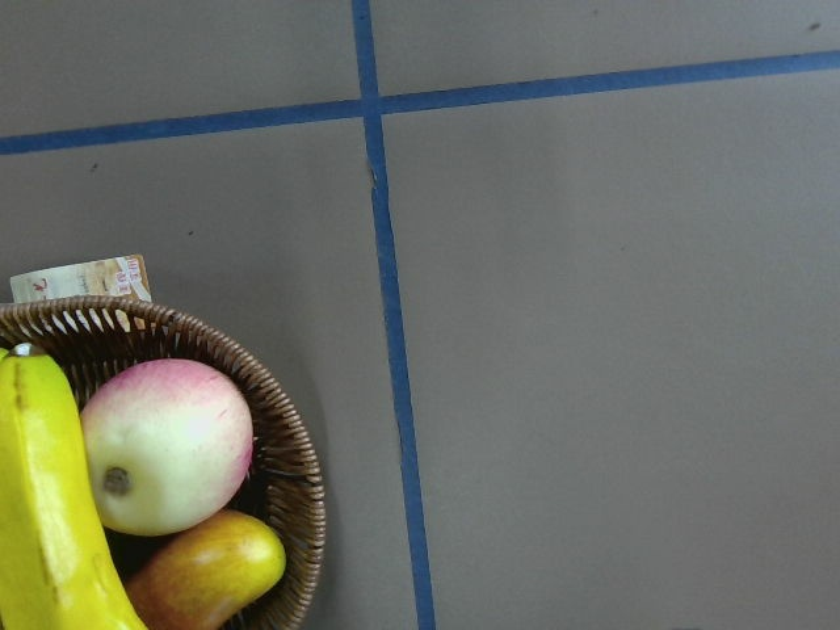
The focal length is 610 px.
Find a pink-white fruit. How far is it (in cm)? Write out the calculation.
Location: (167, 427)
Endpoints: (157, 359), (182, 529)
Apparent size = √((182 − 157)² + (529 − 359)²) = 172 px
Physical size ≈ 8.1 cm
Distance from the camera = focal length × physical size ÷ apparent size = 610 × 8.1 ÷ 172 = 28.7 cm
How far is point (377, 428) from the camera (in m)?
0.353
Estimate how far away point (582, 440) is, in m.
0.356
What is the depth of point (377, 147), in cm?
34.5
